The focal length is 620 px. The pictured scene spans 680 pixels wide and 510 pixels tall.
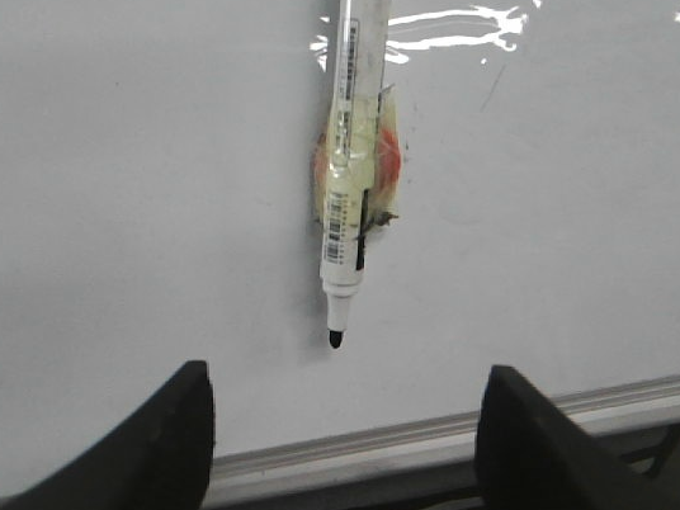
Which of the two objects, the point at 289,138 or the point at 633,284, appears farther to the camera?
the point at 633,284

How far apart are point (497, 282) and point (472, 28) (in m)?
0.094

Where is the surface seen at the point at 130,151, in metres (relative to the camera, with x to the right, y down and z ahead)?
(-0.071, -0.035, 0.212)

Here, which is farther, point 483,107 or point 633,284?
point 633,284

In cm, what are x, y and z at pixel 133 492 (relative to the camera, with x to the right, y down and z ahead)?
(-2.4, 2.8, 7.6)

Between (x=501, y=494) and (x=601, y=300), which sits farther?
(x=601, y=300)

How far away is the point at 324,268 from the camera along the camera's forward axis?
209mm

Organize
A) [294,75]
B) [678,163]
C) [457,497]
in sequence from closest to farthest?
[294,75]
[678,163]
[457,497]

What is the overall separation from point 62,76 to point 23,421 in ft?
0.411

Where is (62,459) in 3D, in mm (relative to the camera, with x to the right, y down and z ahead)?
(-103, 76, 240)

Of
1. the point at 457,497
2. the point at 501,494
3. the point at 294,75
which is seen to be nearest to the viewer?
the point at 501,494

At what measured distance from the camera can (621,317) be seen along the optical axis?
0.250 meters

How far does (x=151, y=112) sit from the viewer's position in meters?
0.209

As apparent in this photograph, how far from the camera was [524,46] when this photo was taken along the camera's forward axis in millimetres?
216

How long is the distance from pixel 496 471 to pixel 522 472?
1.2 cm

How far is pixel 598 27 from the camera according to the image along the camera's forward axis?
217 mm

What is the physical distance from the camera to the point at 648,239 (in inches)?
9.50

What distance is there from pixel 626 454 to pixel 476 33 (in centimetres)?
28.7

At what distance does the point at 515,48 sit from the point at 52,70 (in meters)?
0.155

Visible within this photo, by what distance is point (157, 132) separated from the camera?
211mm

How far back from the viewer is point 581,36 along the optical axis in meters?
0.217

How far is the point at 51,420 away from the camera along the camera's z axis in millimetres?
236

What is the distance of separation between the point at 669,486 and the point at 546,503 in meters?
0.491
